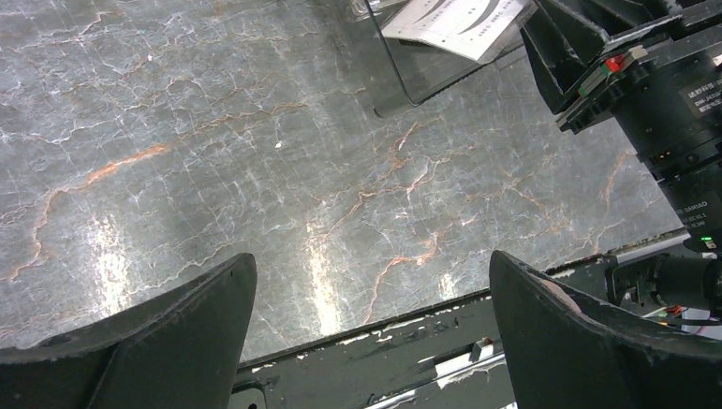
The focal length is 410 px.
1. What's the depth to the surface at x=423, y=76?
~27.3 cm
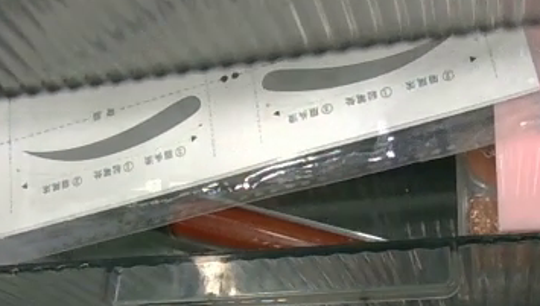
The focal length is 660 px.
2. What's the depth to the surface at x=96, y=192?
~14.9 cm
